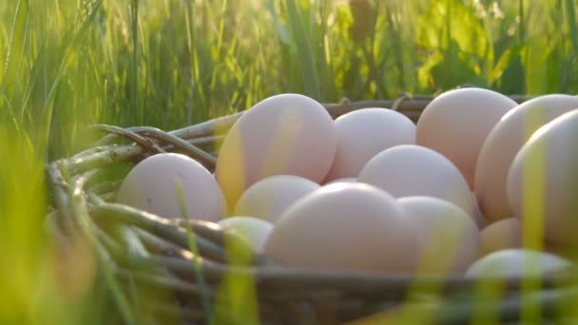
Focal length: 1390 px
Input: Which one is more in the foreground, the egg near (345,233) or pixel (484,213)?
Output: The egg near (345,233).
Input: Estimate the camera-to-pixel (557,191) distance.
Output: 53.3 cm.
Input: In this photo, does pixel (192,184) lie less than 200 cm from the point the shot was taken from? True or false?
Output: True.
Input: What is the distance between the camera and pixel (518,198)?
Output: 55.6 cm.
